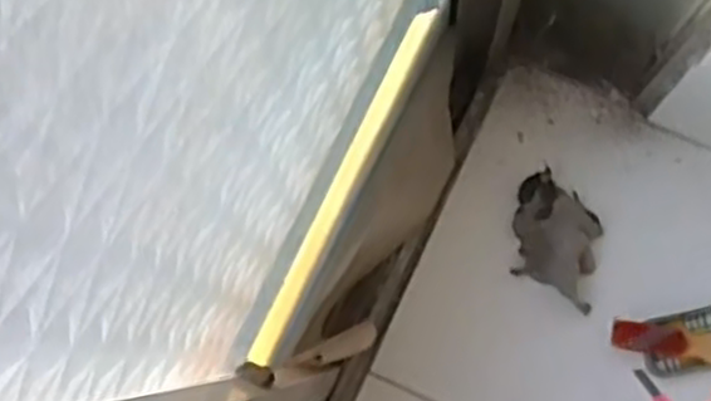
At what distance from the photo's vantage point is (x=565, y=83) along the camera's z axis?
1.351m

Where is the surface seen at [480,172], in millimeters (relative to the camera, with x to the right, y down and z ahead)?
(182, -40, 1325)

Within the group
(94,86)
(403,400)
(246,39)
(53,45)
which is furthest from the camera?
(403,400)

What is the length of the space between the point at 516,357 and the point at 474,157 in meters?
0.295

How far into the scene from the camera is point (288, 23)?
46.6 centimetres

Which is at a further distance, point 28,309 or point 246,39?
point 246,39

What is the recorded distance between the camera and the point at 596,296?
1.281m

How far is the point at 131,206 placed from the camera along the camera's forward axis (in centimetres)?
37.1

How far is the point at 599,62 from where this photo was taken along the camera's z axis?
1.283m

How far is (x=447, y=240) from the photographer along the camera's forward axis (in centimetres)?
131.5

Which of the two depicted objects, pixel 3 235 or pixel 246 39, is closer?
pixel 3 235

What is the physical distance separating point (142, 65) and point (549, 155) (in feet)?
3.482

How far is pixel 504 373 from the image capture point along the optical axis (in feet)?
4.288

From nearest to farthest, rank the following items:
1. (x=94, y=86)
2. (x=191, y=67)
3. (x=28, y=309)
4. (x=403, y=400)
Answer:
(x=94, y=86) < (x=28, y=309) < (x=191, y=67) < (x=403, y=400)

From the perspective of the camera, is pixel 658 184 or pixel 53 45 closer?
pixel 53 45

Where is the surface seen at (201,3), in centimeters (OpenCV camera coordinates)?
(-5.8, -7.5, 34.7)

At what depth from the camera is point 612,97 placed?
1.331 meters

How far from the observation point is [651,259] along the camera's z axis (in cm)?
130.8

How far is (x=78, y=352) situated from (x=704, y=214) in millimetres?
1106

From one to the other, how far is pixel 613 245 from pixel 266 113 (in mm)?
910

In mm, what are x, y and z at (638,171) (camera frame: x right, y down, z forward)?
(413, -42, 1317)

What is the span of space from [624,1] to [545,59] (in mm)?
234

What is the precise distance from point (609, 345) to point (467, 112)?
390 millimetres
